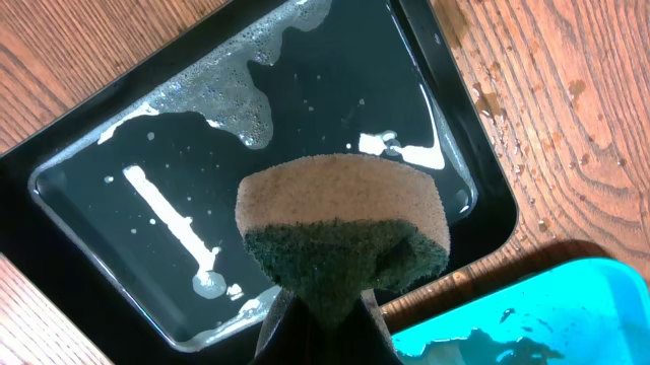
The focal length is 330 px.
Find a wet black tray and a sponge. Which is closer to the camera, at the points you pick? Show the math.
Wet black tray: at (360, 82), depth ≈ 19.6 cm
Sponge: at (341, 222), depth ≈ 6.8 cm
Depths: 6.8 < 19.6
Closer to the camera: sponge
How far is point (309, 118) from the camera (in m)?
0.202
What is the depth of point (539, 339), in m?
0.257
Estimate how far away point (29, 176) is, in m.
0.207
